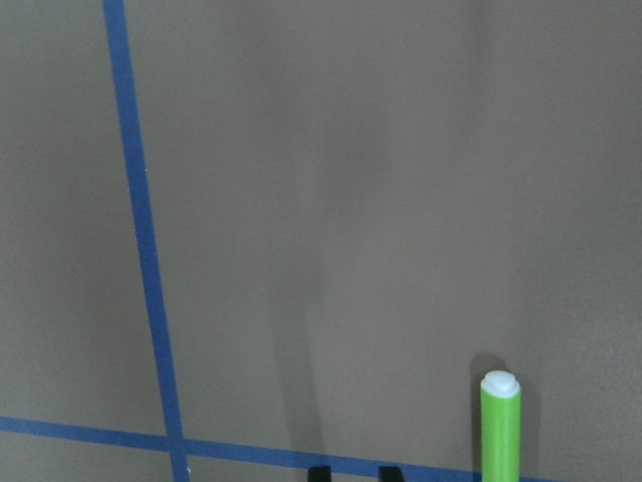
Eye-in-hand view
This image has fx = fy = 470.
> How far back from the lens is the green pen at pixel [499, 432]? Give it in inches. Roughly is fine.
8 inches
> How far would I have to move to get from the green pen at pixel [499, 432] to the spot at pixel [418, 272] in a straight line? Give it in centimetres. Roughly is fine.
8 centimetres
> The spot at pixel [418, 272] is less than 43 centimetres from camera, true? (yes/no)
yes
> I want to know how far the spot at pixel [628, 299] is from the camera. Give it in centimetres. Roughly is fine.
19 centimetres
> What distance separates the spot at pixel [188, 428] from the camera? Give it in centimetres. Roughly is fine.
25 centimetres
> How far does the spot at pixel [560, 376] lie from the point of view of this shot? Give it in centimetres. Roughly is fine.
20 centimetres
